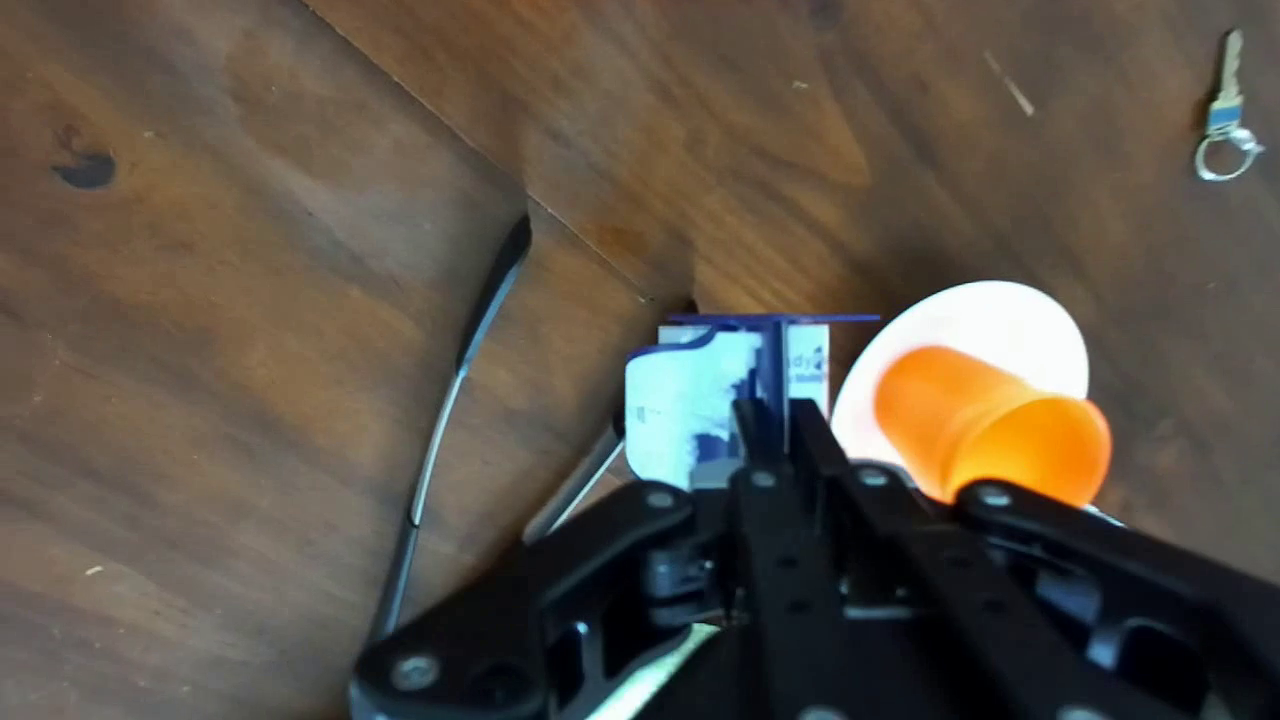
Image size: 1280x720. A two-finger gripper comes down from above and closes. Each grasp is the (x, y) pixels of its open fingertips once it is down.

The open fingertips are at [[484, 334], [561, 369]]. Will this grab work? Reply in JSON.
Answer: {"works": false, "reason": "finger_hits_object"}

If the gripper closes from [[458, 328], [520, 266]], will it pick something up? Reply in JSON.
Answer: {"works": false, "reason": "too_narrow"}

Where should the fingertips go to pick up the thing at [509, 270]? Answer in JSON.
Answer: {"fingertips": [[465, 273], [522, 302]]}

